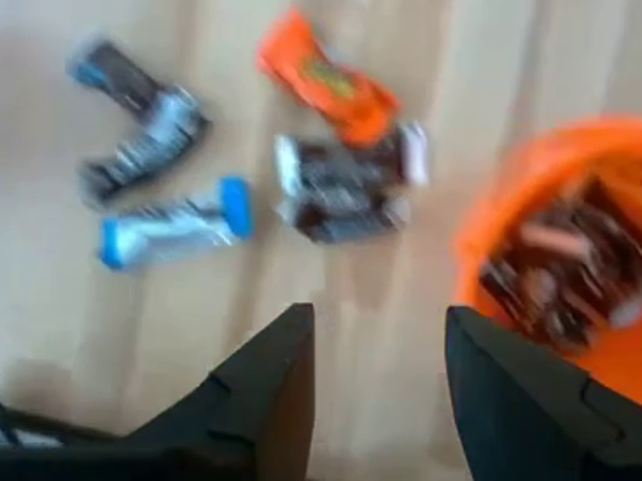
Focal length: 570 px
The camera sees point column 256, row 167 at a depth of 0.321 m.
From where the picture was taken, the light blue-and-white bar near column 174, row 230 is about 0.306 m away.
The z-distance from the camera to point column 539, row 296 is 0.294 m.
Measured in 3D, the distance from point column 160, row 341 to the light blue-and-white bar near column 174, row 230 is 0.076 m.
Point column 452, row 221 has a depth from the camera of 0.315 m.
The camera is separated from point column 4, row 284 by 0.345 m.
In this image, the depth of point column 160, row 341 is roughly 0.340 m.
